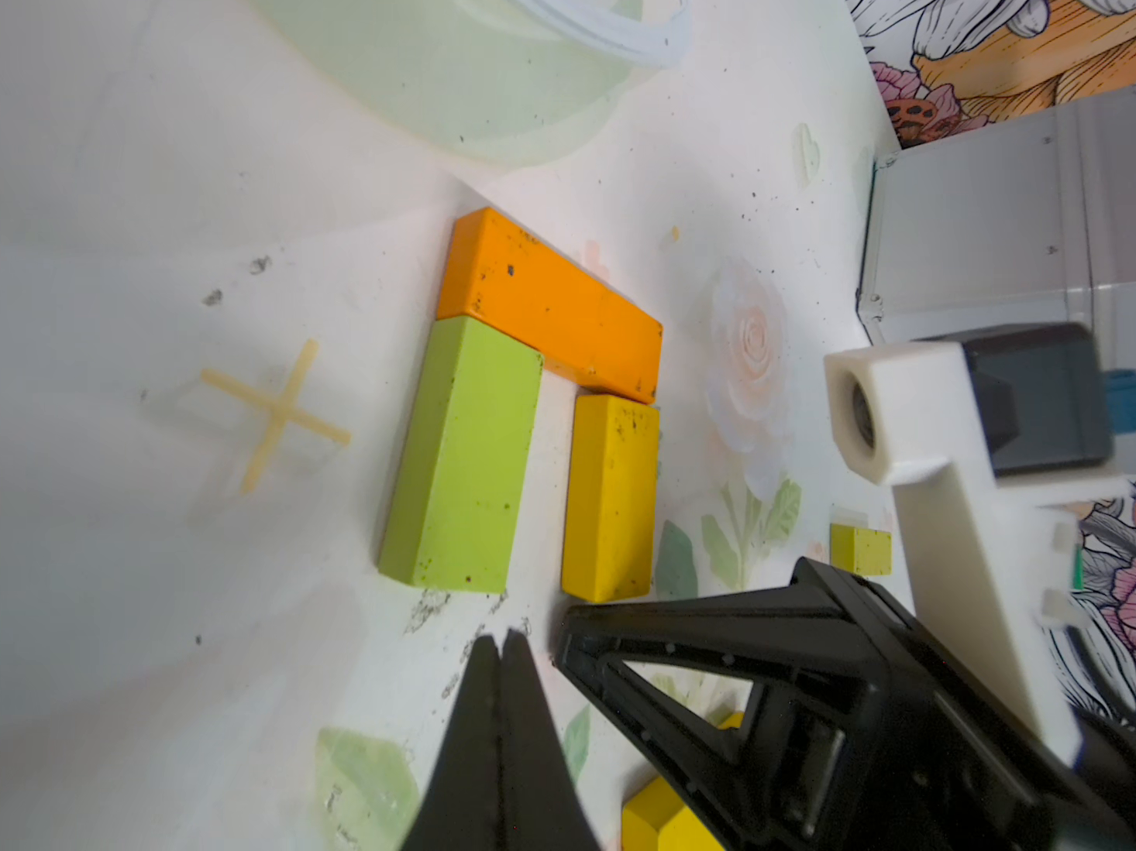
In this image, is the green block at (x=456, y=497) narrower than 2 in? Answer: yes
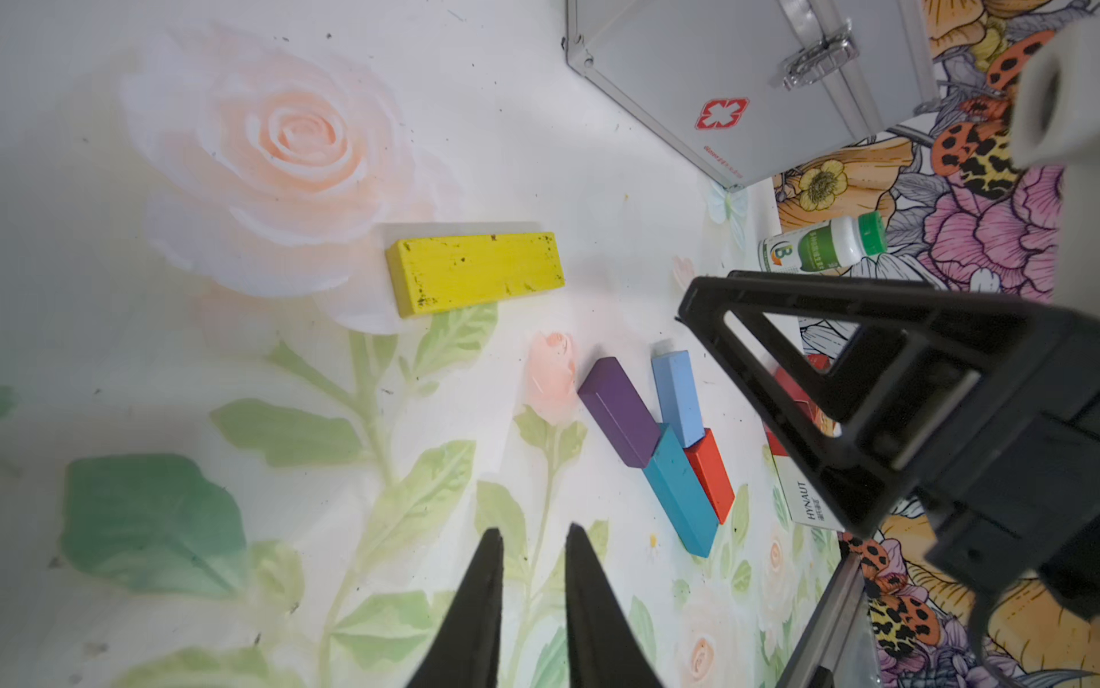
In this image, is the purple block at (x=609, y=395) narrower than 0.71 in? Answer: no
